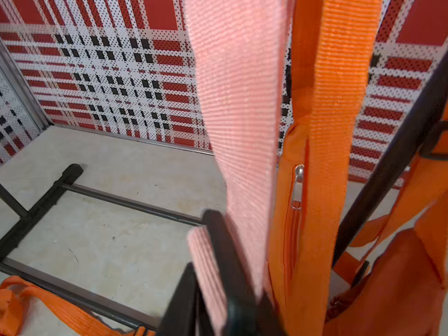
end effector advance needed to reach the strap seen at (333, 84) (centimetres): 2.3
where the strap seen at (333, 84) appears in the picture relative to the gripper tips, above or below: above
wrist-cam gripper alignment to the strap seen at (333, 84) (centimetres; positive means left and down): [-4.3, -6.9]
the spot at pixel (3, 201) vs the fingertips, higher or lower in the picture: higher
